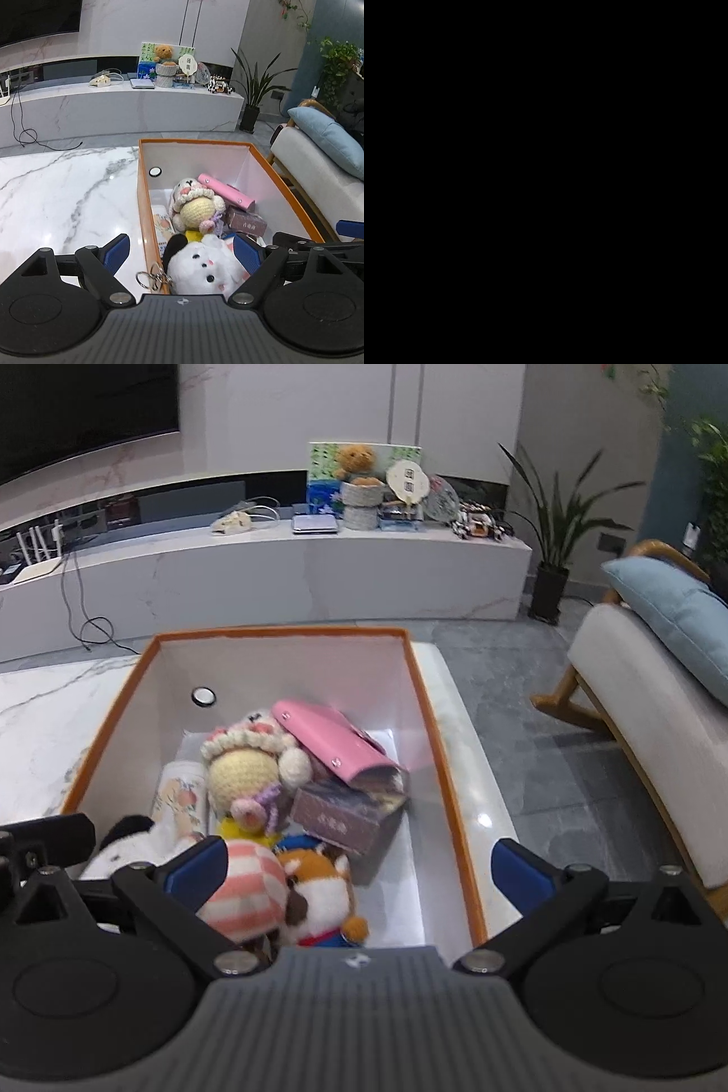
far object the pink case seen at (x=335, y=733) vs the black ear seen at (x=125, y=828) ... the pink case
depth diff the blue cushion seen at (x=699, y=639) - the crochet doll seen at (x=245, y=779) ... 18.3 cm
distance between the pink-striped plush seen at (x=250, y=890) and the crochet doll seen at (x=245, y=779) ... 10.9 cm
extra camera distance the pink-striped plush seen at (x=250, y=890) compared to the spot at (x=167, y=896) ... 10.8 cm
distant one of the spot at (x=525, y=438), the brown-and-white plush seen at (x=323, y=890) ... the spot at (x=525, y=438)
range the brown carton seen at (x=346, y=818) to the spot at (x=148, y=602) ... 128.7 cm
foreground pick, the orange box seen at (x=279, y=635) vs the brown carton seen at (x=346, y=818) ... the brown carton
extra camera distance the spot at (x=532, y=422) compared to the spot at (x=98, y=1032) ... 113.7 cm
